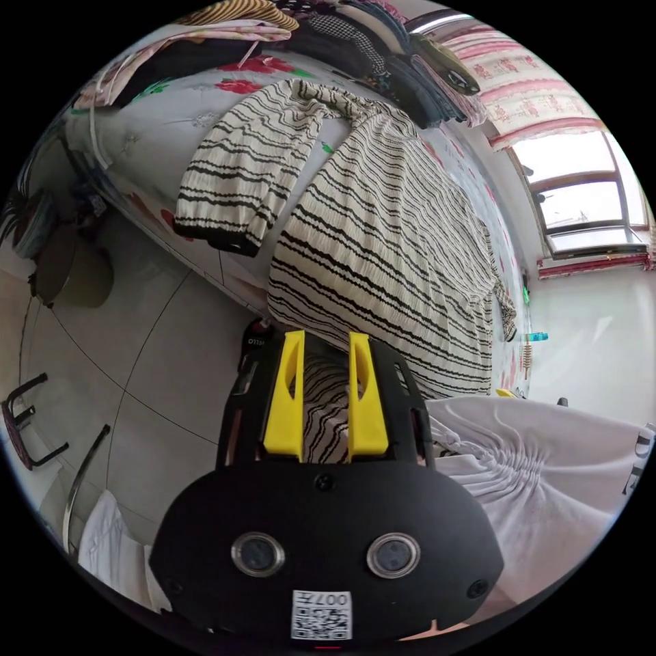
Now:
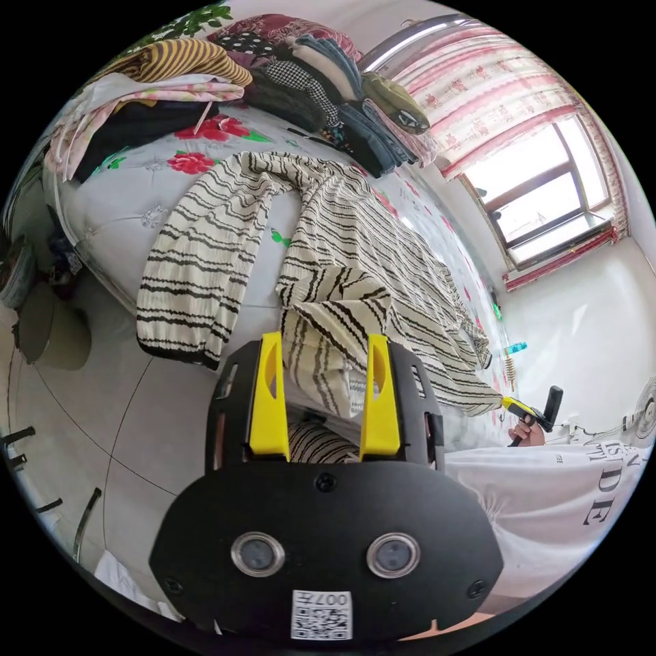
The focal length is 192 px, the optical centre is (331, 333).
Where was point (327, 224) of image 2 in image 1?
[374, 150]
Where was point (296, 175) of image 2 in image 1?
[345, 105]
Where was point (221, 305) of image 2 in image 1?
[270, 191]
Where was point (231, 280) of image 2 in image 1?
[282, 171]
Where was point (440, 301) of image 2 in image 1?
[477, 255]
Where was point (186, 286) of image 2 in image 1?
[236, 170]
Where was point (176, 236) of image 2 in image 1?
[230, 131]
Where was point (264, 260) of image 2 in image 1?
[314, 162]
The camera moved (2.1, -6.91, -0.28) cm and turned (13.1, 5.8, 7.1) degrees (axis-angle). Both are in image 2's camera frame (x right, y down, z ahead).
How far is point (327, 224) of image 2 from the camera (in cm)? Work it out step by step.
Match in image 1: (374, 150)
Lens distortion: too large to triangulate
Depth ≈ 33.6 cm
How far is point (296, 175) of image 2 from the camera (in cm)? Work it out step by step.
Match in image 1: (345, 105)
Lens distortion: too large to triangulate
Depth ≈ 30.8 cm
